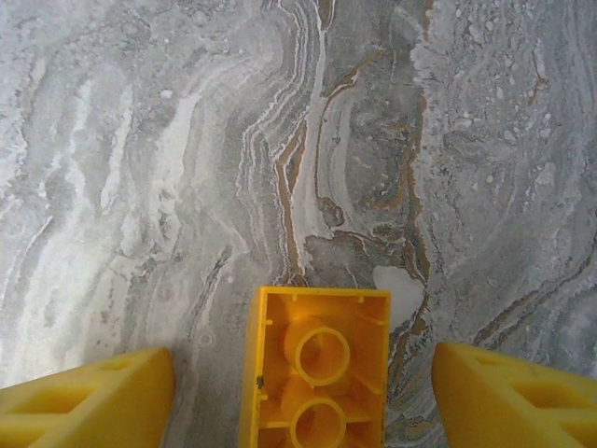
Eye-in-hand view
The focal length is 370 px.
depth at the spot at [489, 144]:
127 mm
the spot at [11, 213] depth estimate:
87 mm
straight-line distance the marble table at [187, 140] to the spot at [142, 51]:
26 mm
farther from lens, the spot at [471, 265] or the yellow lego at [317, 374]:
the spot at [471, 265]
